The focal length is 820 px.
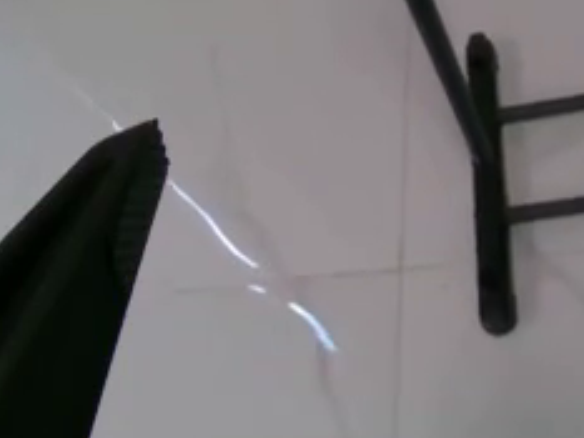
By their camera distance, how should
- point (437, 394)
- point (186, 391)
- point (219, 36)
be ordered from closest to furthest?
point (437, 394) → point (186, 391) → point (219, 36)

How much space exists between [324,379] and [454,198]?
0.860 feet

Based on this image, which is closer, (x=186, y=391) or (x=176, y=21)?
(x=186, y=391)

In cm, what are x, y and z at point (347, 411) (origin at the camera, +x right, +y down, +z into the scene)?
(6.3, 21.1, 90.4)

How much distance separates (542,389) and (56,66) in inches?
37.20

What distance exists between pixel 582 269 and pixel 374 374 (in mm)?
258

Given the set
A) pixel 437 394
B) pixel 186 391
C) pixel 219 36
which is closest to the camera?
pixel 437 394

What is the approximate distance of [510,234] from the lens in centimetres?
91.9

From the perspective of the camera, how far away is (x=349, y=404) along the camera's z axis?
90.7cm

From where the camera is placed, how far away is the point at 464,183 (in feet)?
3.207

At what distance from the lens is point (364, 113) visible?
1.090 meters

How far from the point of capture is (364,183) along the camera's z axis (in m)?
1.037

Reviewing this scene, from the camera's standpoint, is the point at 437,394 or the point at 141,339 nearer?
the point at 437,394

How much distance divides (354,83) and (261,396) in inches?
17.31

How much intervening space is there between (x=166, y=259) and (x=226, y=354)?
0.169 metres

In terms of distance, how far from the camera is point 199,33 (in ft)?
4.226

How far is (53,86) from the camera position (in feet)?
4.442

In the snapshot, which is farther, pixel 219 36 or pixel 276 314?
pixel 219 36

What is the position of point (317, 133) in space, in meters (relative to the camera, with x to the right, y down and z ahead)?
(0.037, -0.115, 1.104)

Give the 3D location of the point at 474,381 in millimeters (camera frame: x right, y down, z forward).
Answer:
(196, 174, 861)

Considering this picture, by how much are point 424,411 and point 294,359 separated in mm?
170

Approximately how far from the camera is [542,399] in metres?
0.822

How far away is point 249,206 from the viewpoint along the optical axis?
1091 mm
